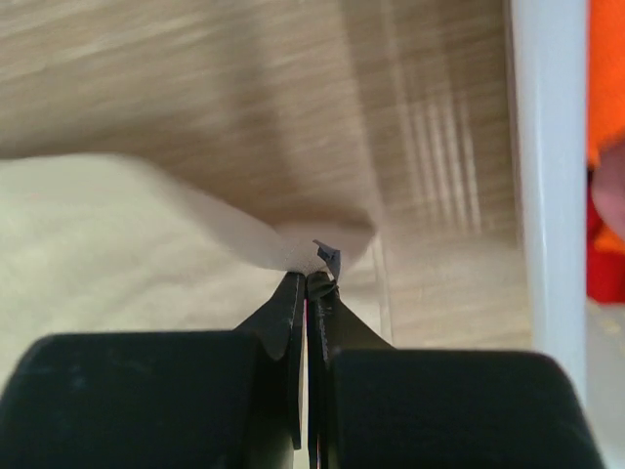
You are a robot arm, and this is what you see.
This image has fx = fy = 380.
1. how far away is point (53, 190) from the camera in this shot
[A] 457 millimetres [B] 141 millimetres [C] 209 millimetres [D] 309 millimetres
[C]
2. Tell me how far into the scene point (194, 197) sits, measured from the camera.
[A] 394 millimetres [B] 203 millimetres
[B]
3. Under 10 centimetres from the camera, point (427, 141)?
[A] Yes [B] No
[B]
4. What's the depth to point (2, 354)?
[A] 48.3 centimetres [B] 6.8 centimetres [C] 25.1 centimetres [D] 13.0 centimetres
[C]
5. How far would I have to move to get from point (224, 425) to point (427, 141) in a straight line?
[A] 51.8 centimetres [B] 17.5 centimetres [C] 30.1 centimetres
[B]
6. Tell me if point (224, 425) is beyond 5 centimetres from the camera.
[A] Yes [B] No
[B]
